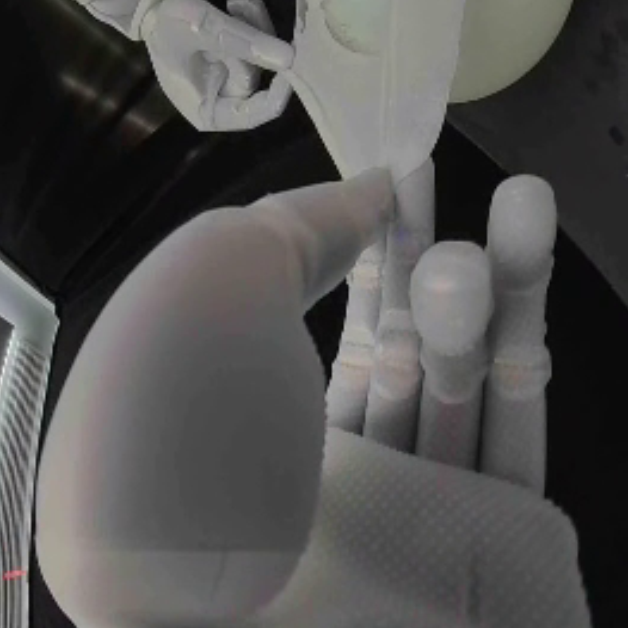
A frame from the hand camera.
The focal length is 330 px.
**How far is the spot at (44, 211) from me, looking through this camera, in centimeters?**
98.3 cm

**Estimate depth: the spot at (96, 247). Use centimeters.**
116.4 cm

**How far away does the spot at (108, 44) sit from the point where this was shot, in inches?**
29.1 in

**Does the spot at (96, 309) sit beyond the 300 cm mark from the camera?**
no

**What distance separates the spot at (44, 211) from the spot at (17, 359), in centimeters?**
49.5 cm

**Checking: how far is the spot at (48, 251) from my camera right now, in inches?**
43.1 in

